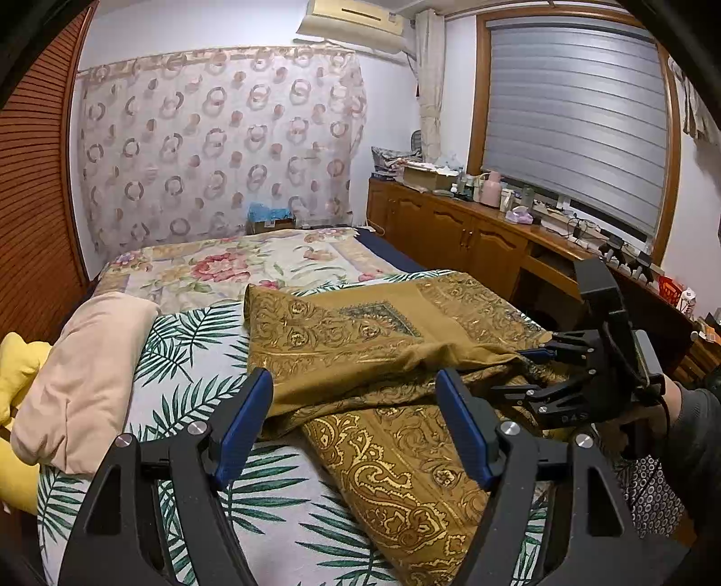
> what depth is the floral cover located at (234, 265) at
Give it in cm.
approx. 114 cm
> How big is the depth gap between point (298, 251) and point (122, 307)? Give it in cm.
approx. 104 cm
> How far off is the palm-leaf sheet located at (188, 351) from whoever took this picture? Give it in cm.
approx. 27 cm
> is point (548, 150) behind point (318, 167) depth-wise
no
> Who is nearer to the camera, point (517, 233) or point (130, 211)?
point (517, 233)
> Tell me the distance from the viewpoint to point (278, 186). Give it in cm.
approx. 198 cm
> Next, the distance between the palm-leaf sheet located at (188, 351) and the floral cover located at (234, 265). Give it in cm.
approx. 96 cm
